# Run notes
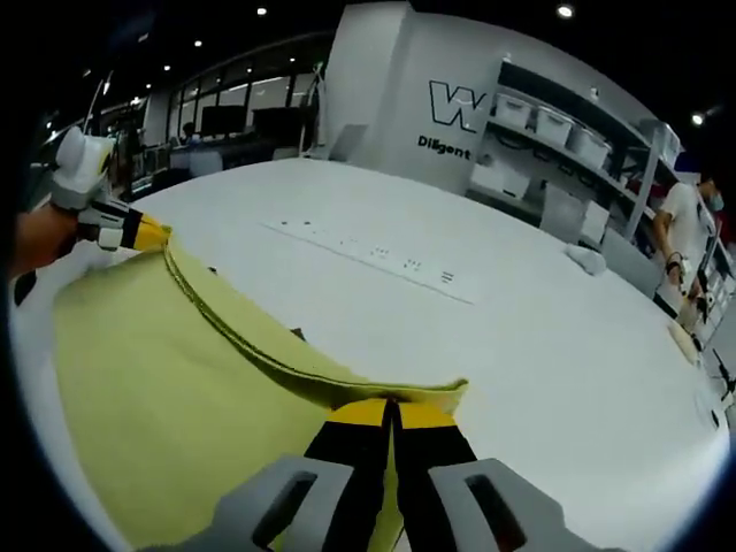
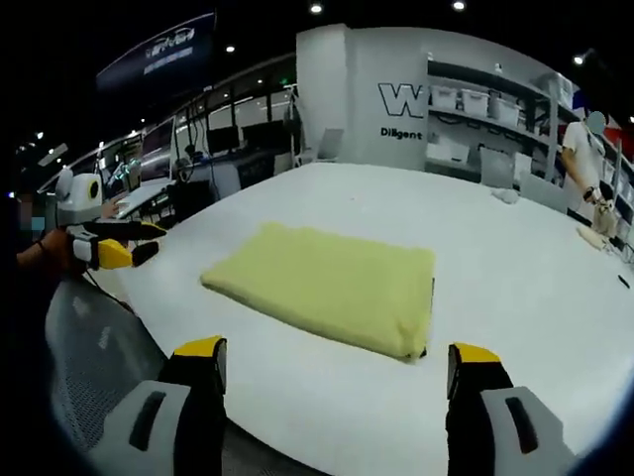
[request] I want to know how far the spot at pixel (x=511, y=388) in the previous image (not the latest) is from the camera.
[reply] The distance from the camera to the spot at pixel (x=511, y=388) in the previous image (not the latest) is 6.3 in.
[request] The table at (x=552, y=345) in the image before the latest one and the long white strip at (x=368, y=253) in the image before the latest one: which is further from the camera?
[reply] Of the table at (x=552, y=345) in the image before the latest one and the long white strip at (x=368, y=253) in the image before the latest one, the more remote from the camera is the long white strip.
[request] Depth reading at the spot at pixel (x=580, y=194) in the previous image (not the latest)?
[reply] The range from the camera to the spot at pixel (x=580, y=194) in the previous image (not the latest) is 67.4 in.
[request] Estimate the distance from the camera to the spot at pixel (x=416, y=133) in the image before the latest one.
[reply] Seen from the camera, the spot at pixel (x=416, y=133) in the image before the latest one lies at a depth of 80.7 in.
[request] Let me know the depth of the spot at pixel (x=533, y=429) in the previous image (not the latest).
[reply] The spot at pixel (x=533, y=429) in the previous image (not the latest) is at a depth of 5.1 in.
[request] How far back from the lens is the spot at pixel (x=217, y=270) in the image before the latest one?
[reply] The spot at pixel (x=217, y=270) in the image before the latest one has a depth from the camera of 8.0 in.
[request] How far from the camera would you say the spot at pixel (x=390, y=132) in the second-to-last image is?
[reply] The camera is separated from the spot at pixel (x=390, y=132) in the second-to-last image by 83.1 in.
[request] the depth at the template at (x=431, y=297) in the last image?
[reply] The distance from the camera to the template at (x=431, y=297) in the last image is 10.5 in.
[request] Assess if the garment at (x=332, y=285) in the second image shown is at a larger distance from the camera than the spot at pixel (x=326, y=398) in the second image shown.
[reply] yes
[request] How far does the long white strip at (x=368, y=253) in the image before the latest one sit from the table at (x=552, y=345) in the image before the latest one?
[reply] As the crow flies, the table at (x=552, y=345) in the image before the latest one to the long white strip at (x=368, y=253) in the image before the latest one is 9.4 in.
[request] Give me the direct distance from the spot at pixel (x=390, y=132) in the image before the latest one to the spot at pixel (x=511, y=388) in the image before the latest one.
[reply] The spot at pixel (x=390, y=132) in the image before the latest one and the spot at pixel (x=511, y=388) in the image before the latest one are 100.9 in apart.
